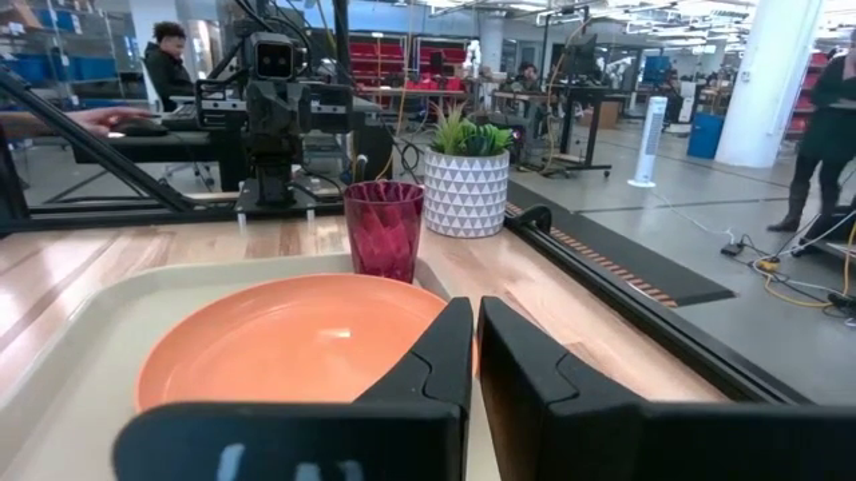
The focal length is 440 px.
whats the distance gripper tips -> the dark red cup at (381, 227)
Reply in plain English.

Approximately 33.9 cm.

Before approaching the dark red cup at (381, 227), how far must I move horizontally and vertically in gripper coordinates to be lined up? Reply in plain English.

Go 6.1 cm left and 8.3 cm down.

